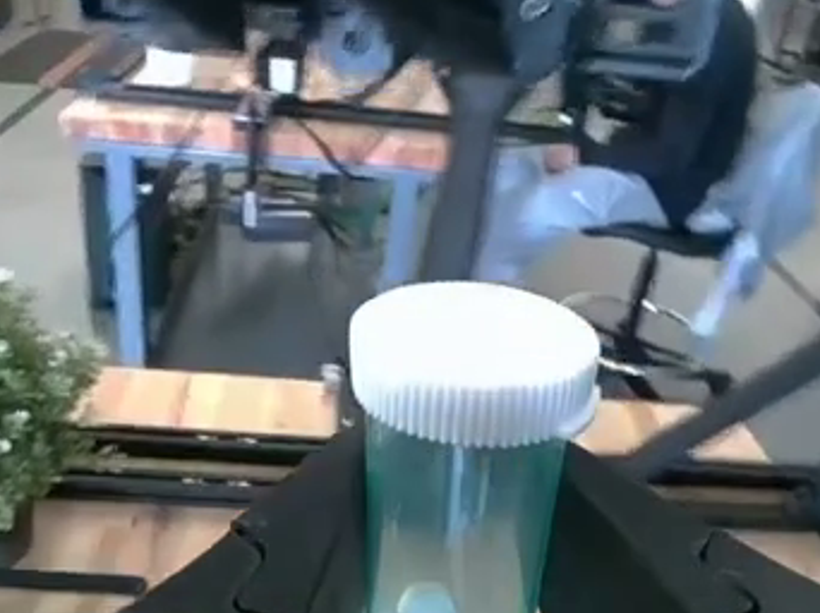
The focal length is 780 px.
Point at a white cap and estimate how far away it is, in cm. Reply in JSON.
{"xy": [471, 353], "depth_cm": 9.3}
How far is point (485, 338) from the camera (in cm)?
9.6
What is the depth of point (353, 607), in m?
0.087
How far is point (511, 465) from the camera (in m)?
0.089
